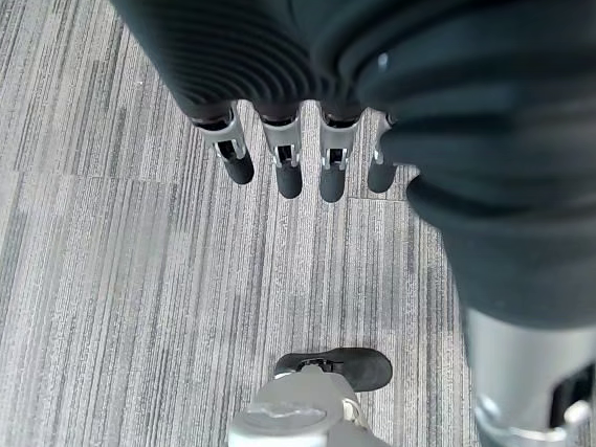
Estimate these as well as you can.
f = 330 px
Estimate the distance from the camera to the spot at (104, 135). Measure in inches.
22.4 inches

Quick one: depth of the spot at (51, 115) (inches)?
22.8 inches

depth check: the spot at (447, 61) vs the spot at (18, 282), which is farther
the spot at (18, 282)

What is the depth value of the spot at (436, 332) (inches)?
19.6 inches

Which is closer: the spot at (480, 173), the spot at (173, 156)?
the spot at (480, 173)

